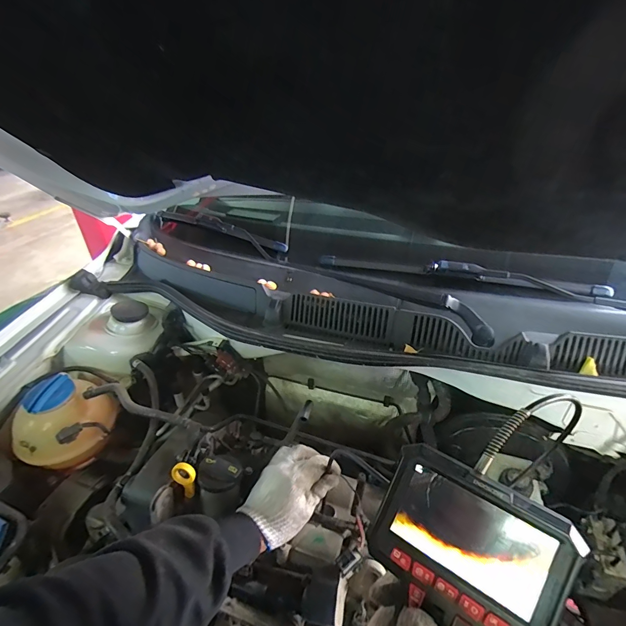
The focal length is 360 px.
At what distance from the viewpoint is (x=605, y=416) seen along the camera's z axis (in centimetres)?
58.4

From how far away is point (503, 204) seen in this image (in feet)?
1.256

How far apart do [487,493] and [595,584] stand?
22.83 inches

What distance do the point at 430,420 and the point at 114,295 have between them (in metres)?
0.793

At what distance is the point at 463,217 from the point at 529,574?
0.336 meters

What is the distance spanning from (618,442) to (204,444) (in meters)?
0.680

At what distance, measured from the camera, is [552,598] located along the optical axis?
9.22 inches

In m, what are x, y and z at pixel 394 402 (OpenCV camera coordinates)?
(0.206, 0.228, 0.915)

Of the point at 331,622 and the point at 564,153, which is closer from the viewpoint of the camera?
the point at 564,153

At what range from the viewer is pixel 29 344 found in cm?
76.6

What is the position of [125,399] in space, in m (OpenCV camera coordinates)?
(-0.325, 0.150, 0.625)

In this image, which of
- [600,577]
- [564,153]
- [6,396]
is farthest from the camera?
[6,396]

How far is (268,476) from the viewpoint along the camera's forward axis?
0.525 meters

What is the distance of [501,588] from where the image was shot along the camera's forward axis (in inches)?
9.65

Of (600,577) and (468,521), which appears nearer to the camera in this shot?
(468,521)

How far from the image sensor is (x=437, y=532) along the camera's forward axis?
272mm

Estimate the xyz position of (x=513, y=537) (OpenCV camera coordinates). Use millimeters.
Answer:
(140, 156, 251)

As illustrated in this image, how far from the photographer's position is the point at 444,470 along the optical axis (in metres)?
0.272

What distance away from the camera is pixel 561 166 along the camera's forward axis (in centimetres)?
33.3

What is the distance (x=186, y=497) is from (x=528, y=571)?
1.493 ft

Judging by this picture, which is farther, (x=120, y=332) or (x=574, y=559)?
(x=120, y=332)

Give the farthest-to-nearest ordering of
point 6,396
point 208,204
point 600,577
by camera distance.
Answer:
point 208,204
point 6,396
point 600,577

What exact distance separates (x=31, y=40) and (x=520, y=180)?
0.601 metres
